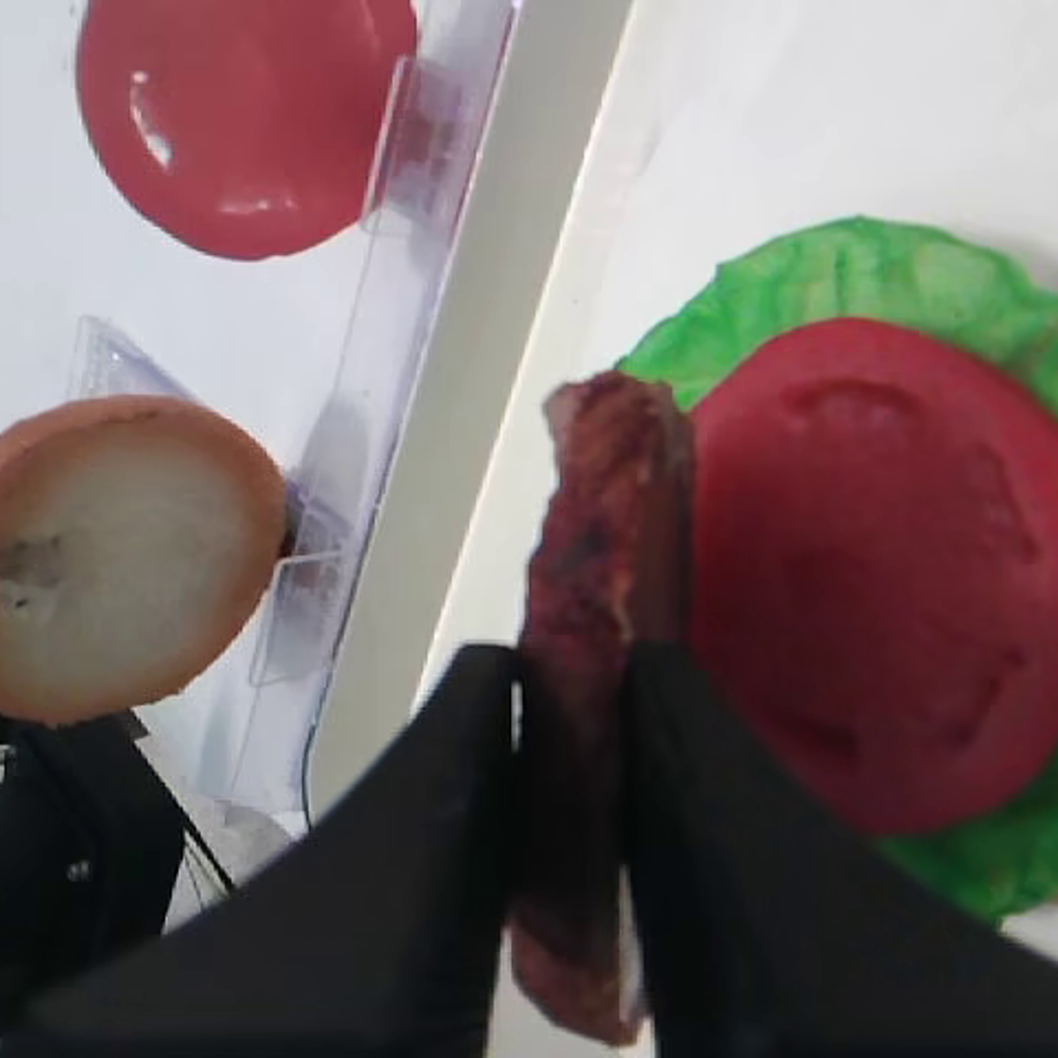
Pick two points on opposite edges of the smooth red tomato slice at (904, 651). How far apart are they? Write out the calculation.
Real size ~ 7.6 cm
Edge pixels: (904, 329), (904, 832)
Size in the image = 832 - 329 = 503 px
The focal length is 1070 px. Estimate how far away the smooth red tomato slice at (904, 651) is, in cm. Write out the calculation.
Distance = focal length * real size / size in the image = 1070 * 7.6 / 503 = 16.2 cm
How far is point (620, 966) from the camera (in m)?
0.111
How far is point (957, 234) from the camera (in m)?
0.189
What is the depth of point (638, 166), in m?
0.236
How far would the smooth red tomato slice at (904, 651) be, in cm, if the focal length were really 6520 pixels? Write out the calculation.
Distance = focal length * real size / size in the image = 6520 * 7.6 / 503 = 98.5 cm
